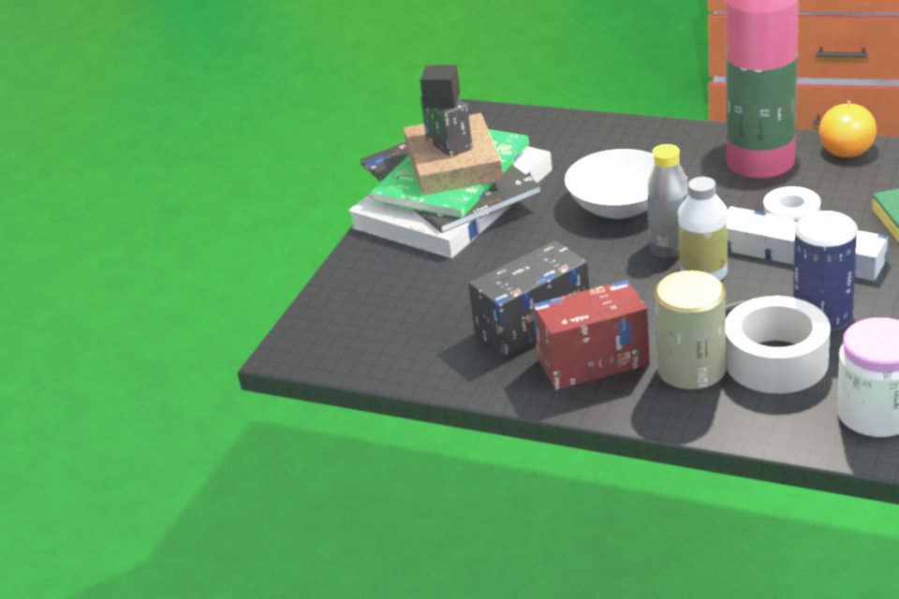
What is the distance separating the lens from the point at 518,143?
6.553 ft

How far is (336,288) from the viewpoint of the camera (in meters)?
1.859

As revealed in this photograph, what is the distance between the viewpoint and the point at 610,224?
190.8 centimetres

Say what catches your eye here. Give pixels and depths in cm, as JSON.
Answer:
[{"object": "box", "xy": [457, 168], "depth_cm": 190.2}]

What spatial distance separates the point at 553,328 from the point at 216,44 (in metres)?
2.966

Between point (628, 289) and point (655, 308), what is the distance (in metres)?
0.068

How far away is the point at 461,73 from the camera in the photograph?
13.271 feet

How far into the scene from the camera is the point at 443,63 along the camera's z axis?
4.107m

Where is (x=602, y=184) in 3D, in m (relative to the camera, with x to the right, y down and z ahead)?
(0.199, -0.149, 1.968)

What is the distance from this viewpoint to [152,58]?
4.340 meters

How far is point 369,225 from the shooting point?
6.391 ft

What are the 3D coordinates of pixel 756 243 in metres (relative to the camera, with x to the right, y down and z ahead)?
(0.366, -0.066, 1.802)

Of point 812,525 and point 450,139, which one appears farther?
point 812,525

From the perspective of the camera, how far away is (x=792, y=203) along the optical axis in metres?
1.889

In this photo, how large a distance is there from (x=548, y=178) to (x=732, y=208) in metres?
0.279

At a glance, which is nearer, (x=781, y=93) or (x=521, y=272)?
(x=521, y=272)

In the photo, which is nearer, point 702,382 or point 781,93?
point 702,382

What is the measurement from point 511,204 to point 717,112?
173.9 cm
